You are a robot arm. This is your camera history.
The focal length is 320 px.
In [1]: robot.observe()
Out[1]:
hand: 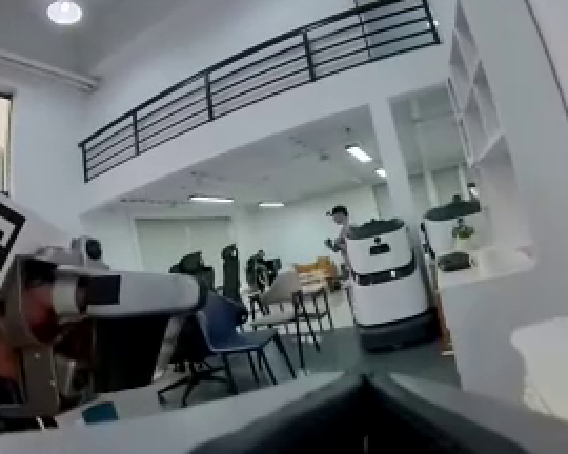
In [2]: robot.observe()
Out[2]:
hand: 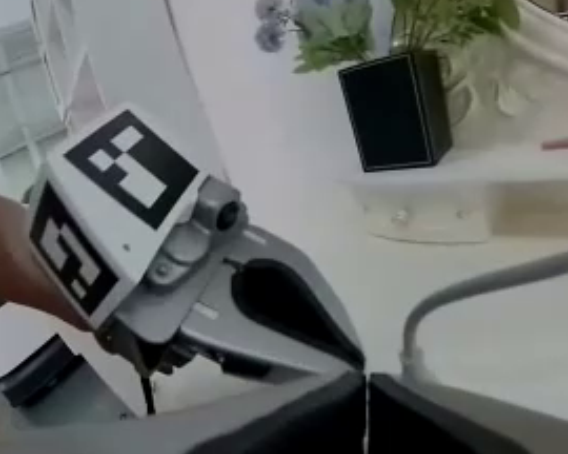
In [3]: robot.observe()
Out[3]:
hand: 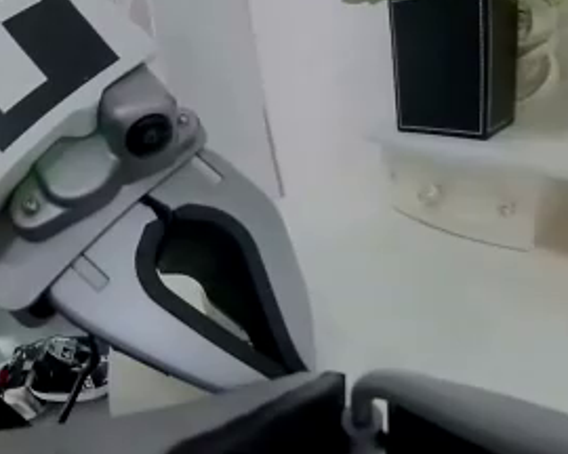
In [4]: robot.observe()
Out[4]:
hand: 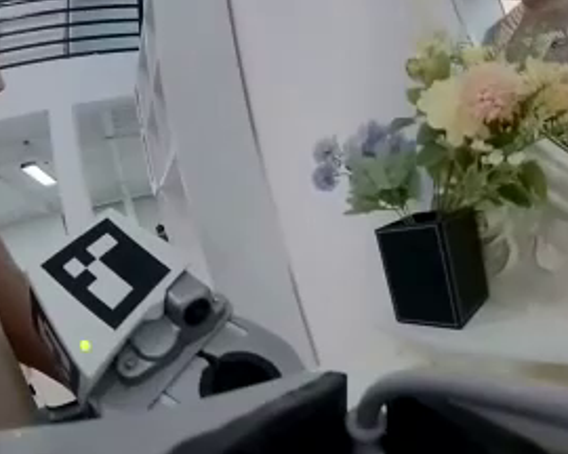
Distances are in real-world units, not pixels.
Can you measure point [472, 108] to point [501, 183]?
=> I'd say 0.07m.
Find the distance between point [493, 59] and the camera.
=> Roughly 0.24m from the viewpoint.
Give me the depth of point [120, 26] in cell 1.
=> Roughly 4.94m from the viewpoint.
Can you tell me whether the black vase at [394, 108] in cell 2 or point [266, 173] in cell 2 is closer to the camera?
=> the black vase at [394, 108] in cell 2
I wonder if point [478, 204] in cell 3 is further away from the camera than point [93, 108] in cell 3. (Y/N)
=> Y.
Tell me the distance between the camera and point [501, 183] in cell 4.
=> 0.23m from the camera.
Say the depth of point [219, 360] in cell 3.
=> About 0.12m.
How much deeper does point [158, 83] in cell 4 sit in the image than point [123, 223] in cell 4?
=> By about 0.95m.
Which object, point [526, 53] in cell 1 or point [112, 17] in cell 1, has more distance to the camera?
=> Probably point [112, 17] in cell 1.
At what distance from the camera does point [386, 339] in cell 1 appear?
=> Roughly 2.50m from the viewpoint.
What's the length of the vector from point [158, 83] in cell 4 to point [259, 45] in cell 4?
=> approx 0.48m
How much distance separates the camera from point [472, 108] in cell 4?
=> It's 0.22m away.
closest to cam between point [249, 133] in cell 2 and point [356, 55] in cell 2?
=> point [356, 55] in cell 2
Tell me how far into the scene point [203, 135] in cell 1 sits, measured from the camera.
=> 4.48m.
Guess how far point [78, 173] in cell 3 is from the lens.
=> The depth is 0.11m.
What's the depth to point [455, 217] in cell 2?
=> About 0.31m.
